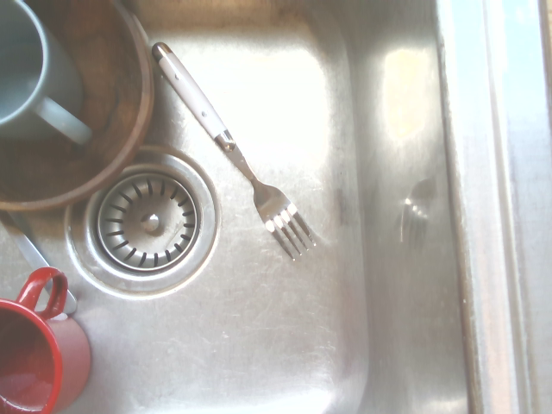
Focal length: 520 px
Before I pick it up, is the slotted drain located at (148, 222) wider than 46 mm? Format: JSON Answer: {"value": true}
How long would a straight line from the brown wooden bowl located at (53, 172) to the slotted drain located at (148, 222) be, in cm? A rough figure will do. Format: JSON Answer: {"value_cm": 8}
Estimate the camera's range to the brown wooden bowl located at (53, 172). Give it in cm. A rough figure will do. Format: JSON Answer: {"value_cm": 40}
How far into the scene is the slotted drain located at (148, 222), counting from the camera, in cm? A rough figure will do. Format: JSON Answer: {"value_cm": 41}
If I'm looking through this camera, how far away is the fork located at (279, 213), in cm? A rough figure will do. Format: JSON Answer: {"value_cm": 41}
